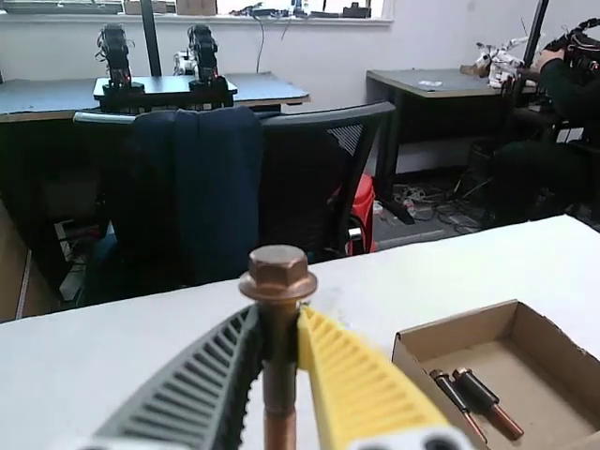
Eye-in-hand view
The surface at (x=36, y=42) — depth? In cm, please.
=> 175 cm.
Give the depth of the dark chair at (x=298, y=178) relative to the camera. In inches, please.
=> Looks like 29 in.
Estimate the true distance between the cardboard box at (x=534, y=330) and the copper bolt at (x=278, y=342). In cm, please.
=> Just about 42 cm.
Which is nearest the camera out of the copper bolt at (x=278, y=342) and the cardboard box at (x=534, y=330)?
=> That would be the copper bolt.
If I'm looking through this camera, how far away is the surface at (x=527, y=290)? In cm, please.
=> About 56 cm from the camera.
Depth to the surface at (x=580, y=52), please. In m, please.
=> Around 1.69 m.
